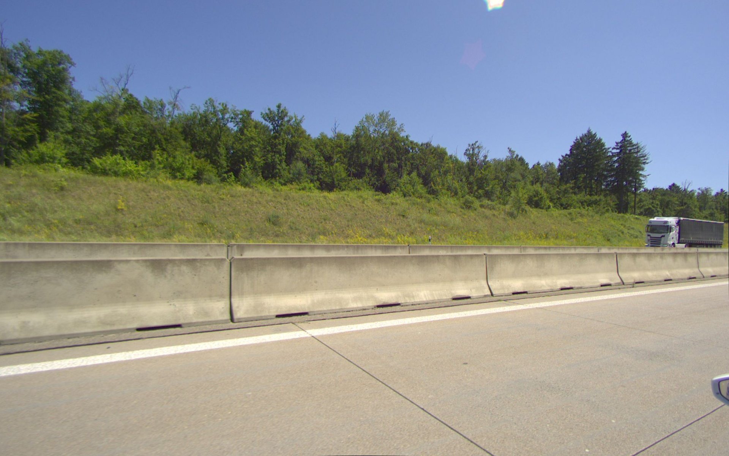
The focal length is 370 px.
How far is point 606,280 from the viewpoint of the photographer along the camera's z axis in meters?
11.7

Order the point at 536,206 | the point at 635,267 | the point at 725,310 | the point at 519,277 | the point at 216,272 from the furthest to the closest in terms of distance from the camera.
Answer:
the point at 536,206, the point at 635,267, the point at 519,277, the point at 725,310, the point at 216,272

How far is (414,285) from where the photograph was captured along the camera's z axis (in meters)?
7.96

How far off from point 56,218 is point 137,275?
85.5ft

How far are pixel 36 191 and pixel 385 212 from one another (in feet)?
96.6

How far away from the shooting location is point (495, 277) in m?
9.33

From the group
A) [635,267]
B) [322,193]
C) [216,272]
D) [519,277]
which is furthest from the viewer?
[322,193]

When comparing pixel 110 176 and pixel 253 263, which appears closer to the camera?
pixel 253 263

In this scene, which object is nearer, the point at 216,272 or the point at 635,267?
the point at 216,272

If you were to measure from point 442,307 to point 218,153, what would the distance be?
215 ft

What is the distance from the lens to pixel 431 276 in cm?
832

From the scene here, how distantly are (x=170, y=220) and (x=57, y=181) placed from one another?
9.15 meters

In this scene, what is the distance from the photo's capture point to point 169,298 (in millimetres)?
5632

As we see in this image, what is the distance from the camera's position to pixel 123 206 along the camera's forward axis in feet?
92.0

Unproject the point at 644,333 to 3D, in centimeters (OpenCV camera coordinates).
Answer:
(419, 149, 564)

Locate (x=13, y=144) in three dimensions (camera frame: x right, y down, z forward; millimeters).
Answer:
(-48229, -11333, 50895)

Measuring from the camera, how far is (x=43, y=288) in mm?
4908

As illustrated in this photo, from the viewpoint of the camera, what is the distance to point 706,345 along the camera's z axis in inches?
198

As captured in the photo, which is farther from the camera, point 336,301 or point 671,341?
point 336,301

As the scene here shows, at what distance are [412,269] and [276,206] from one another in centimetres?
2866

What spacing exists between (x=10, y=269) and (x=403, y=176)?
71433mm

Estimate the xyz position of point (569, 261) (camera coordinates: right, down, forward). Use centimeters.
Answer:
(596, 87, 1101)

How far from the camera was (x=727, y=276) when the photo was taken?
547 inches
